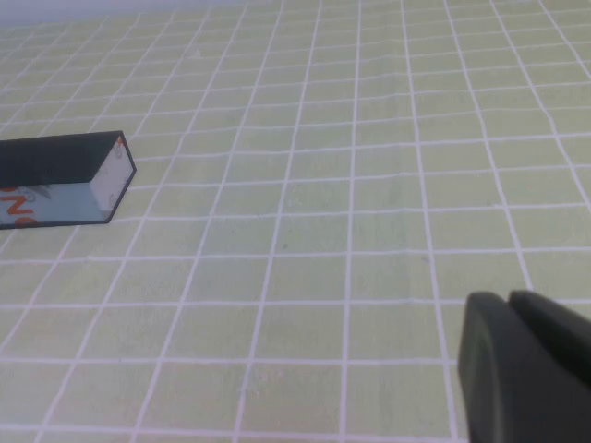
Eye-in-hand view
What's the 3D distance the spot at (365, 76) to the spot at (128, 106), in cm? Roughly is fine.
Approximately 23 cm.
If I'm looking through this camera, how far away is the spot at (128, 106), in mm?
Around 537 mm.
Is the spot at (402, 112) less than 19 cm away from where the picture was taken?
No
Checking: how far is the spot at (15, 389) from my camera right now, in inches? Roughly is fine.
The spot at (15, 389) sits about 12 in away.
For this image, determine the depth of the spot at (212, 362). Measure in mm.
298 mm, roughly.
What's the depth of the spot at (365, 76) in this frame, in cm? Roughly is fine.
Close to 52 cm.
